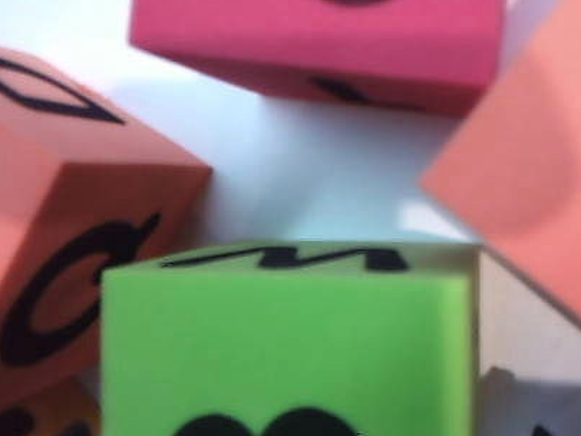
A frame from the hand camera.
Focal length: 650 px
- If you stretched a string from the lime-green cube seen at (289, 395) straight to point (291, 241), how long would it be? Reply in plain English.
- About 5.1 centimeters.
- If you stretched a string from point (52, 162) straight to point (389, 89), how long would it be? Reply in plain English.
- About 4.9 centimeters.
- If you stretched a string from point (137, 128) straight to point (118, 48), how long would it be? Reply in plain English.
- About 2.3 centimeters.
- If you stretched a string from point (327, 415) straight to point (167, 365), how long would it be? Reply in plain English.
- About 2.3 centimeters.
